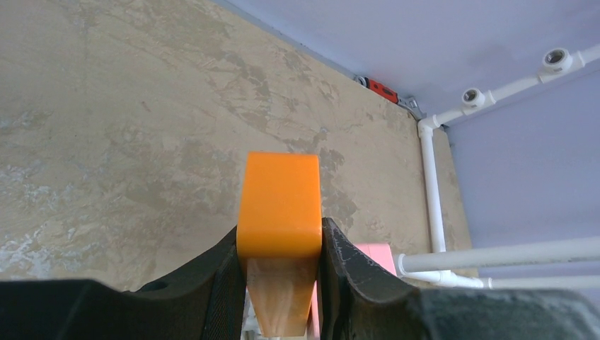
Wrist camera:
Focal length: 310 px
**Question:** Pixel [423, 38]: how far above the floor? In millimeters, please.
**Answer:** Its height is 130 millimeters.

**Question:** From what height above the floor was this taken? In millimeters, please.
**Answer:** It's 310 millimeters up.

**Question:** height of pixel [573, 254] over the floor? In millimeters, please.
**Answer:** Its height is 256 millimeters.

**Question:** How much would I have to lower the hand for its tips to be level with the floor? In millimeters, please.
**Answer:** The tips are 196 millimeters up.

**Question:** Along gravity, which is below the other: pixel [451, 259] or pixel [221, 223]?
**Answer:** Pixel [221, 223] is lower.

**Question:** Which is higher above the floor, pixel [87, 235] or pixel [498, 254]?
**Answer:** It's pixel [498, 254].

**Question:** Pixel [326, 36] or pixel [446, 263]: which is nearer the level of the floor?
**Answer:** It's pixel [326, 36].

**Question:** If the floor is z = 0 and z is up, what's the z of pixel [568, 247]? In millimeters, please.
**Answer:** It's 254 millimeters up.

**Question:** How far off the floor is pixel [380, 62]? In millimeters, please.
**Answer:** Its height is 38 millimeters.

